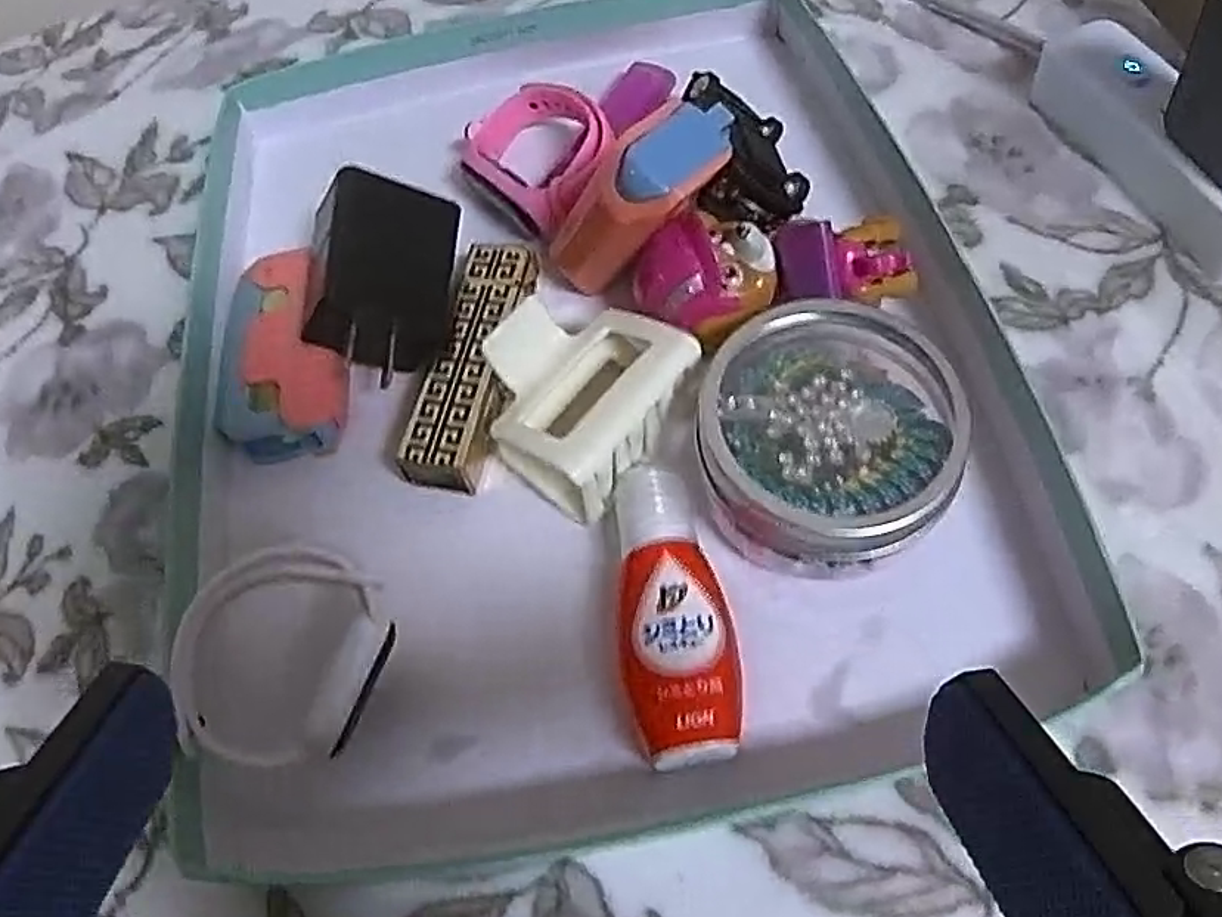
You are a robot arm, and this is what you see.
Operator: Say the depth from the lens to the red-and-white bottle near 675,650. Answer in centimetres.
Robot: 20 cm from the camera.
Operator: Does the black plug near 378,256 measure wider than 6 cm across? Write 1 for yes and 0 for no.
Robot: 0
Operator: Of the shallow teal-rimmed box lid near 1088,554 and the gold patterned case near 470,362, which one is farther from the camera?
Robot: The gold patterned case, it's more distant.
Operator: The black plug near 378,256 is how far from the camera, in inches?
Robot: Looks like 10 in.
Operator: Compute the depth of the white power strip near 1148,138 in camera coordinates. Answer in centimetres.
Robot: I'd estimate 26 cm.
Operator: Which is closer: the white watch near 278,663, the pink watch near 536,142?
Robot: Should be the white watch.
